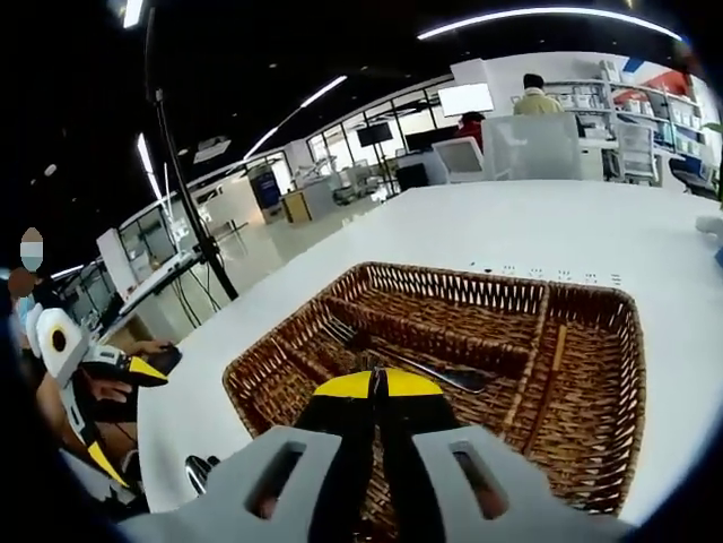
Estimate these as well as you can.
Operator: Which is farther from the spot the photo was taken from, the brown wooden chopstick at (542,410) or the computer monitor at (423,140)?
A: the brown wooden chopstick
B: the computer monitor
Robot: B
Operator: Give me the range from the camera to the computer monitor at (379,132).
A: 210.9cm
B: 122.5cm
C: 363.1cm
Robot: C
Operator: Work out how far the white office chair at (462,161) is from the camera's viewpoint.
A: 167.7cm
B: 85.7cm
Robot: A
